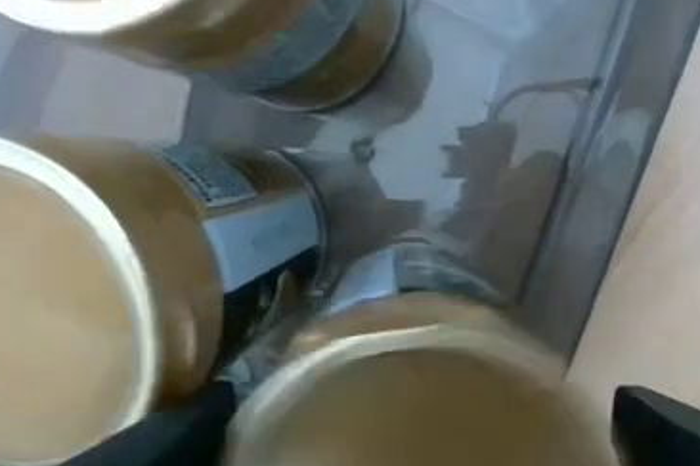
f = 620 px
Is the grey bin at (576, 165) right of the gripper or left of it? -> Hmm, right.
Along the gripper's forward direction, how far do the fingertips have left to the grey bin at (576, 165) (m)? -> About 0.091 m along the axis.
